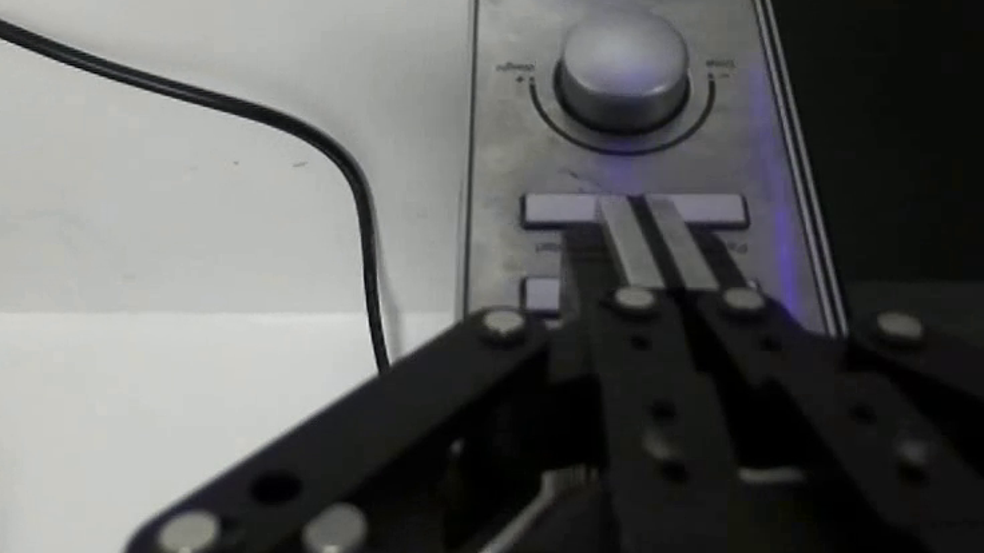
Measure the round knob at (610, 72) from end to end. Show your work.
Actual size ≈ 3.1 cm
Edges: (555, 72), (689, 72)
Apparent size = 689 − 555 = 134 px
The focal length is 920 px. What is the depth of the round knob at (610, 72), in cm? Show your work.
Distance from the camera = focal length × actual size ÷ apparent size = 920 × 3.1 ÷ 134 = 21.3 cm
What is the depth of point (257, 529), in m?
0.086
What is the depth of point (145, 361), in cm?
52.6
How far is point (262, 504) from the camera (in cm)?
9.3
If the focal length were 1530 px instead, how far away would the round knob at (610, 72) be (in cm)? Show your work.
Distance from the camera = focal length × actual size ÷ apparent size = 1530 × 3.1 ÷ 134 = 35.4 cm
